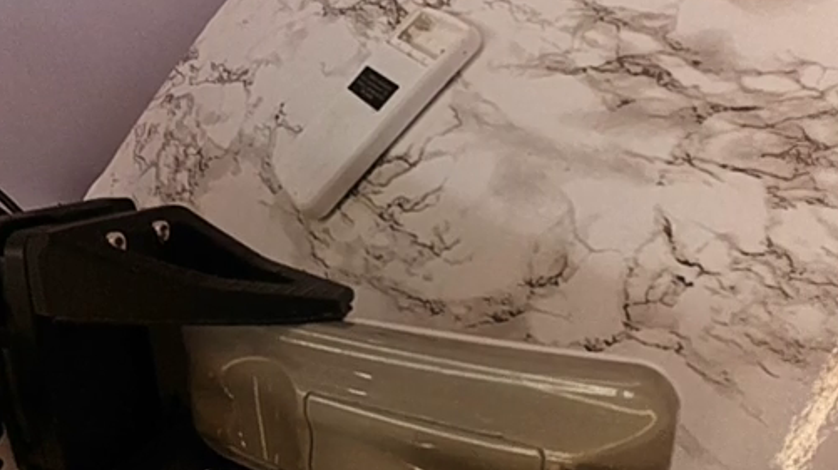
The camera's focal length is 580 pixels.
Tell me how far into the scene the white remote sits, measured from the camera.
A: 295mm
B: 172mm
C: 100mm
A
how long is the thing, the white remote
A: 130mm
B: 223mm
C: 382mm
A
